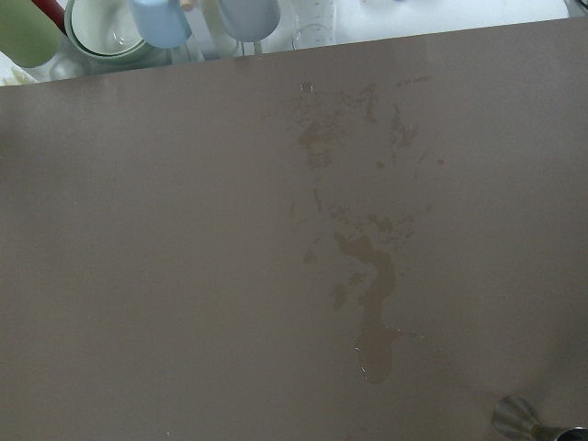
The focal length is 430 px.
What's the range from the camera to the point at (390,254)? Around 0.461 m
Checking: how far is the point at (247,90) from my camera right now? Around 0.496 m
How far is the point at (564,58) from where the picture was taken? Around 0.484 m
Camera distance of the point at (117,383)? Around 0.453 m
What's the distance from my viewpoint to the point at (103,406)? Around 0.450 m
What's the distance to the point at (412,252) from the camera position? Around 0.460 m
